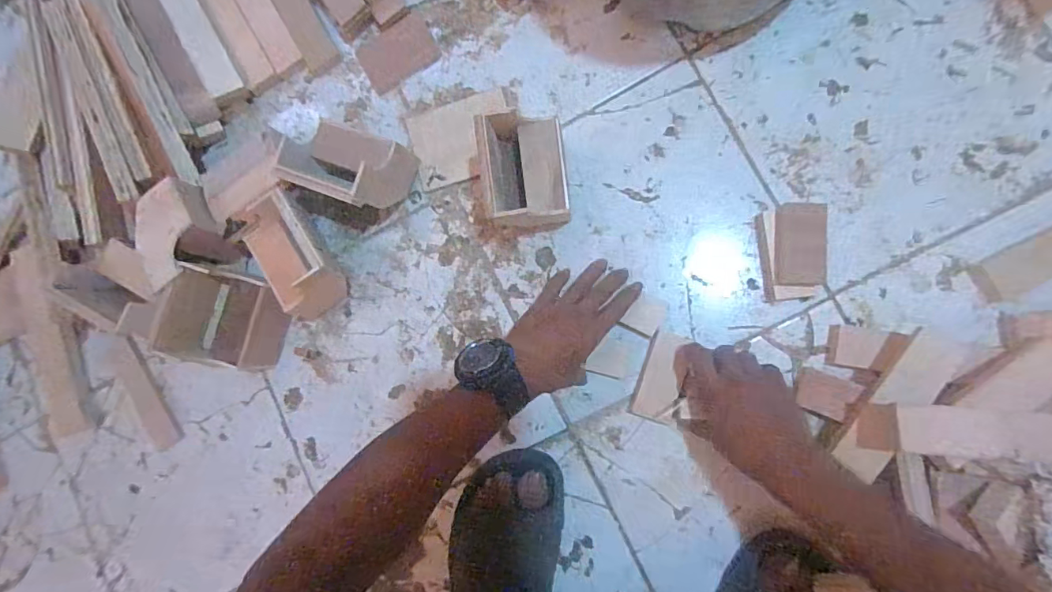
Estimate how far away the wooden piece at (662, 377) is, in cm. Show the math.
Edges: (677, 334), (649, 419)
True span ≈ 9.4 cm
Span in the image = sqrt((677 - 649)^2 + (419 - 334)^2) = 89 px
Focal length ≈ 490 px
Depth = focal length * true span / span in the image = 490 * 9.4 / 89 = 51.8 cm
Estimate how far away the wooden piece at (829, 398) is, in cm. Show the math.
Edges: (795, 379), (857, 401)
True span ≈ 6.6 cm
Span in the image = sqrt((857 - 795)^2 + (401 - 379)^2) = 66 px
Depth = focal length * true span / span in the image = 490 * 6.6 / 66 = 49.0 cm
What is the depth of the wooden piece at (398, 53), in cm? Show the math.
Edges: (365, 73), (431, 32)
True span ≈ 9.3 cm
Span in the image = sqrt((431 - 365)^2 + (73 - 32)^2) = 78 px
Depth = focal length * true span / span in the image = 490 * 9.3 / 78 = 58.4 cm
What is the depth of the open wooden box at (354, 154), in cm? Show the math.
Edges: (266, 136), (413, 183)
True span ≈ 17.0 cm
Span in the image = sqrt((413 - 266)^2 + (183 - 136)^2) = 154 px
Depth = focal length * true span / span in the image = 490 * 17.0 / 154 = 54.1 cm
